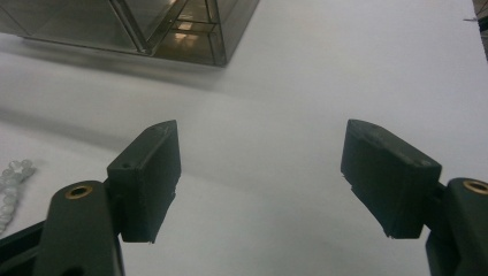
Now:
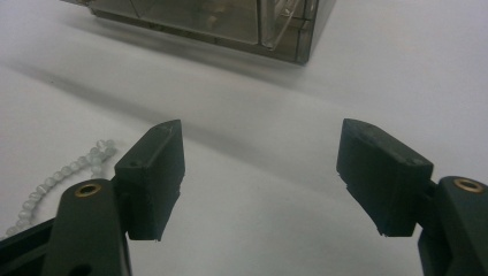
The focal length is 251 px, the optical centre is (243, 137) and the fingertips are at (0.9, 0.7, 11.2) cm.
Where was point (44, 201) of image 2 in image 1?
out of view
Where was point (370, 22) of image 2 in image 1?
[290, 21]
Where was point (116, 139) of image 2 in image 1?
[33, 159]
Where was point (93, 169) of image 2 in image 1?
[6, 191]
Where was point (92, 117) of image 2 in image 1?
[12, 140]
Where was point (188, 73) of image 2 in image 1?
[113, 85]
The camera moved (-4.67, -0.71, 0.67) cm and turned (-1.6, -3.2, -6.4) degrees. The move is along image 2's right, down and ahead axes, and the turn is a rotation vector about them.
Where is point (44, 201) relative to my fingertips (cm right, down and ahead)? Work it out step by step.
In image 1: out of view, so can't triangulate
Depth ≈ 15.5 cm
Right of the camera = (x - centre x) · depth / focal length = (44 - 243) · 15.5 / 251 = -12.3 cm
Down from the camera = (y - centre y) · depth / focal length = (201 - 137) · 15.5 / 251 = 4.0 cm
Offset = (right, down, depth) - fingertips = (-12.3, 4.0, 15.5) - (0.9, 0.7, 11.2) = (-13.2, 3.3, 4.3) cm
If I closed now, would that point be between the fingertips? no
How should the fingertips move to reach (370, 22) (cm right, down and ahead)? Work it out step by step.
In image 1: (290, 21)
Lens distortion: small
With the camera's turn undone = (290, 21) rotated by (1.6, 3.2, 6.4) degrees = (319, 18)
Disparity in x = 319 - 370 = -51 px
Pixels from centre = 319 - 243 = 76 px
Depth = (focal length · move right - pixels from centre · move ahead) / disparity = (251 · (-4.67) - 76 · 0.67) / (-51) = (-1172.17 - 50.92) / (-51) = -1223.09 / (-51) = 24.0 cm
Right of the camera ≈ 12.3 cm
Down from the camera ≈ -11.1 cm
Offset = (right, down, depth) - fingertips = (12.3, -11.1, 24.0) - (0.9, 0.7, 11.2) = (11.4, -11.8, 12.8) cm
If I closed now, would that point be between the fingertips? no
